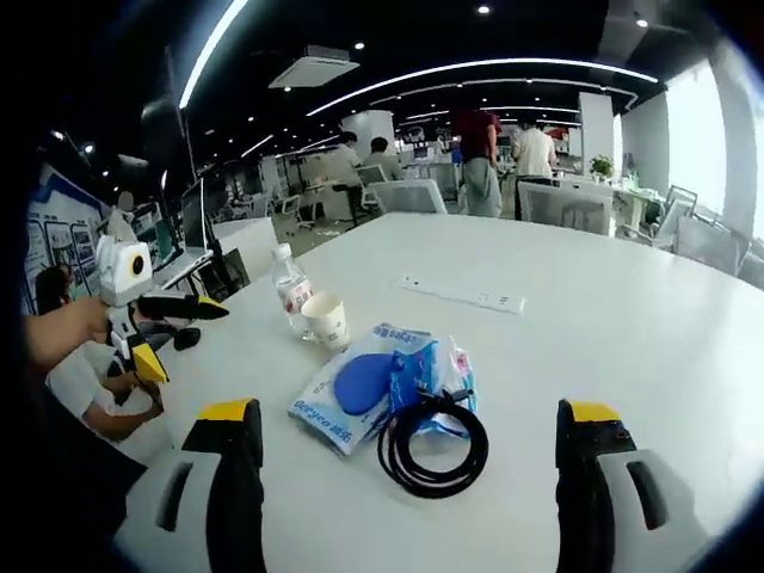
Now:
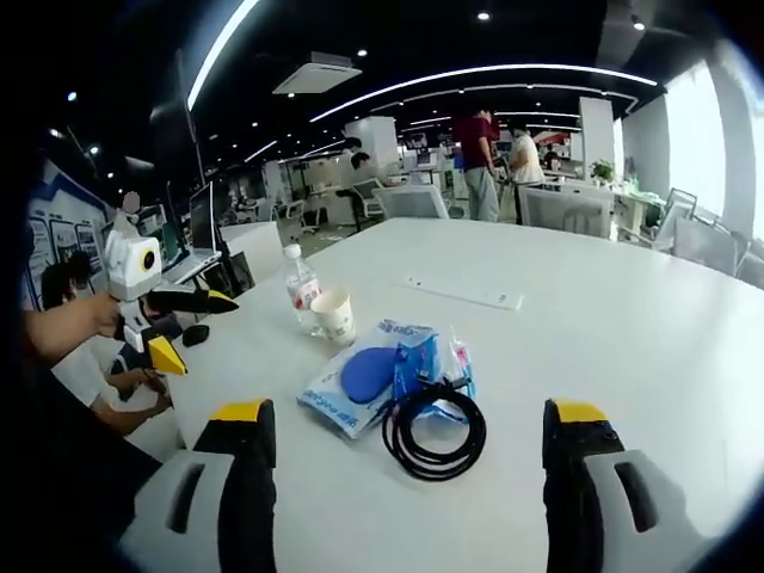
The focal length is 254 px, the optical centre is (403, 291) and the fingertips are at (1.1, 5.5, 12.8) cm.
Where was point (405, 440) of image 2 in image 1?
[402, 457]
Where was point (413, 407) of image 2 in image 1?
[411, 422]
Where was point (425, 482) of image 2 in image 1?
[424, 500]
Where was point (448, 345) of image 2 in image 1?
[447, 356]
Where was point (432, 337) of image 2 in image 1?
[431, 344]
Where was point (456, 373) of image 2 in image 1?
[456, 384]
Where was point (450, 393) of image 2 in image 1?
[450, 406]
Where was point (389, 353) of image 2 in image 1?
[385, 360]
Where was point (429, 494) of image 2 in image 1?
[427, 511]
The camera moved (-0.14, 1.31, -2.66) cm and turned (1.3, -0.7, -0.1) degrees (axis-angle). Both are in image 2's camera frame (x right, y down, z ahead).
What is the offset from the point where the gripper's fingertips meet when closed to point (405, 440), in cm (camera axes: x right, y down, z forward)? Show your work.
In image 1: (402, 457)
Lens distortion: too large to triangulate
Estimated depth ≈ 24.6 cm
Right of the camera ≈ 0.2 cm
Down from the camera ≈ 16.4 cm
Offset = (right, down, depth) - fingertips = (0.2, 16.4, 24.6) - (1.1, 5.5, 12.8) = (-0.9, 10.9, 11.8) cm
If I closed now, would that point be between the fingertips? no
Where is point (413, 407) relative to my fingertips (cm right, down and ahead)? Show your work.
In image 1: (411, 422)
Lens distortion: too large to triangulate
Estimated depth ≈ 26.9 cm
Right of the camera ≈ 1.1 cm
Down from the camera ≈ 13.3 cm
Offset = (right, down, depth) - fingertips = (1.1, 13.3, 26.9) - (1.1, 5.5, 12.8) = (0.0, 7.8, 14.1) cm
If I closed now, would that point be between the fingertips? no
